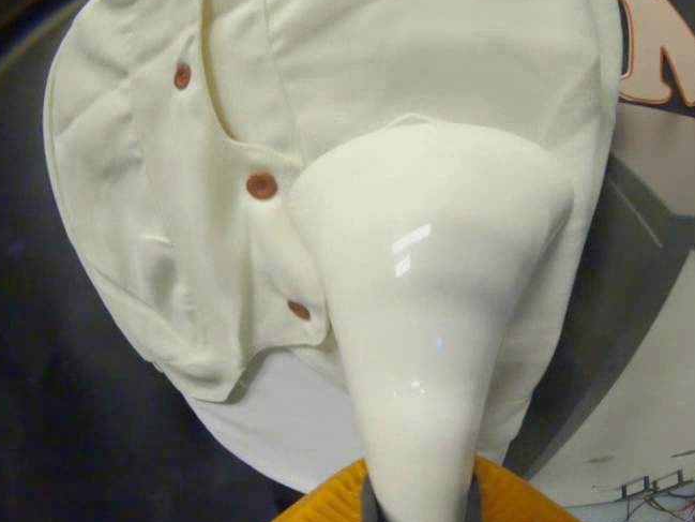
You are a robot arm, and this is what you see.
Input: Distance between the spot at pixel 505,104 and the spot at pixel 302,269 please
Measure in millimeters.
Output: 128
Input: What is the depth value of the spot at pixel 338,426 (millimeters)?
Output: 235
Input: Given the spot at pixel 302,269 and the spot at pixel 505,104, return the one farther from the camera.
Output: spot at pixel 302,269
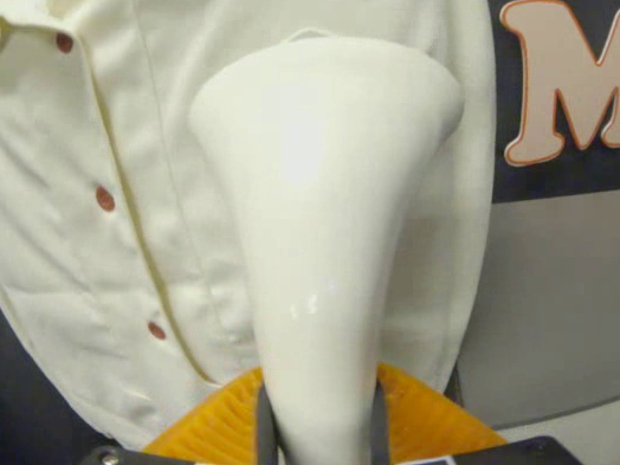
Input: Distance between the spot at pixel 186,275 and the spot at pixel 60,265 please
Measure in millimeters.
Output: 102
Input: What is the depth value of the spot at pixel 60,265 (millimeters)?
Output: 228
Input: Given the garment steamer at 318,238 and the spot at pixel 444,365, return the one farther from the camera.
Output: spot at pixel 444,365
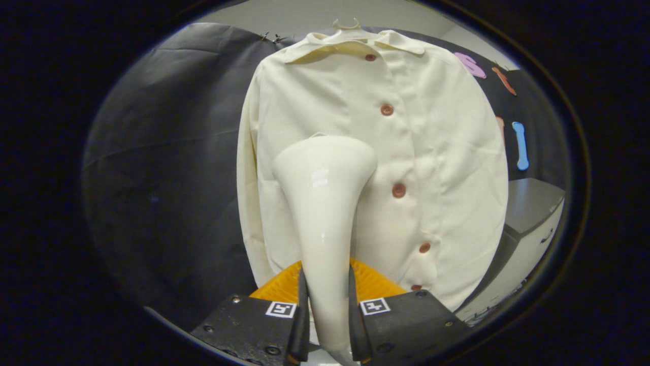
Input: Distance between the buttons at 399,190 and the spot at pixel 250,271 please
Measure in millimeters.
Output: 426
Input: What is the depth value of the spot at pixel 220,206 (millimeters)?
Output: 371
Input: Given the buttons at 399,190 and the spot at pixel 231,187, return the one farther from the camera.
Output: spot at pixel 231,187
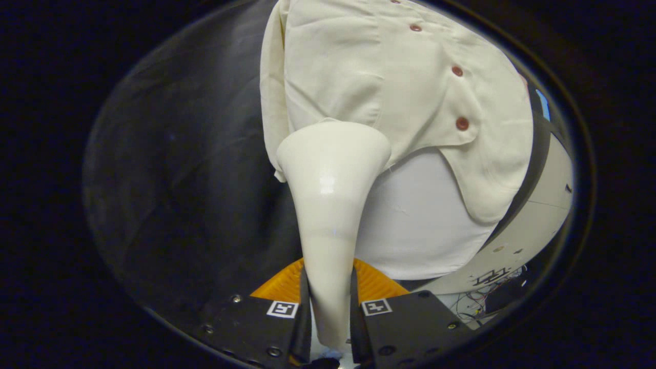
Input: Distance between the spot at pixel 222,162 and the spot at pixel 309,227 please
Measure in millimeters.
Output: 376
Input: What is the depth value of the spot at pixel 309,227 (millimeters)?
Output: 105
Input: Given the spot at pixel 222,162 and the spot at pixel 337,296, return the one farther from the camera.
Output: spot at pixel 222,162
